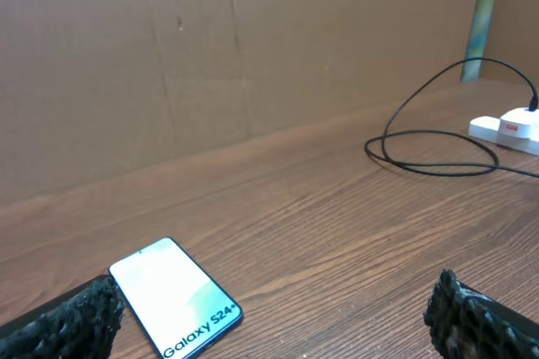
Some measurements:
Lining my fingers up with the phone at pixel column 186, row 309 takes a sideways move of 8.3 cm left.
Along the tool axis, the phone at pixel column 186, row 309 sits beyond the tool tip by 13.7 cm.
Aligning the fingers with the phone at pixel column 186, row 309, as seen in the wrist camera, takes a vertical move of 16.0 cm down.
